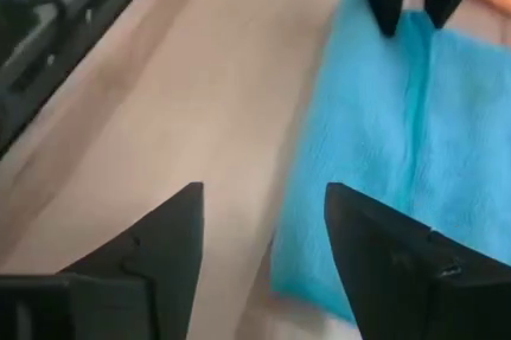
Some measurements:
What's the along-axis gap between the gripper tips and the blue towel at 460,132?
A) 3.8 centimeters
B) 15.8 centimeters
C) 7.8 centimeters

C

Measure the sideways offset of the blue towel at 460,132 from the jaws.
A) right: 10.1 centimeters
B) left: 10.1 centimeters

A

